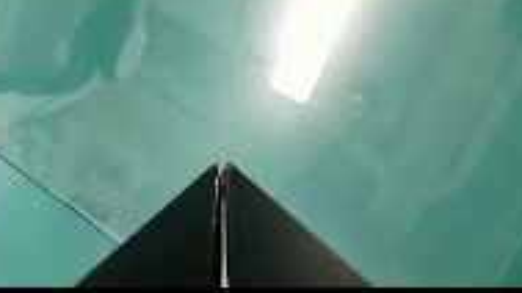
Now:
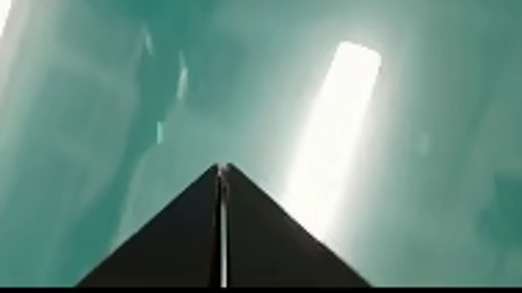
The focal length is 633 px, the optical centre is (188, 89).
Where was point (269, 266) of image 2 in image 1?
on the gripper
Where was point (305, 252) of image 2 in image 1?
on the gripper
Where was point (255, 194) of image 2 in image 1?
on the gripper
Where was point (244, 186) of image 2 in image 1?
on the gripper
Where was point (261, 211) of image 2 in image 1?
on the gripper
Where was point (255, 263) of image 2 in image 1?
on the gripper
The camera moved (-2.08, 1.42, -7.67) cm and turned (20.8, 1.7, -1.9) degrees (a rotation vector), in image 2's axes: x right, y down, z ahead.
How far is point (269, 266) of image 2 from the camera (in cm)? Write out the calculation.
In image 1: it moves with the camera, so can't triangulate
Depth ~ 11.5 cm
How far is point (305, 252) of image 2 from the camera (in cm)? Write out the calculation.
In image 1: it moves with the camera, so can't triangulate
Depth ~ 11.7 cm
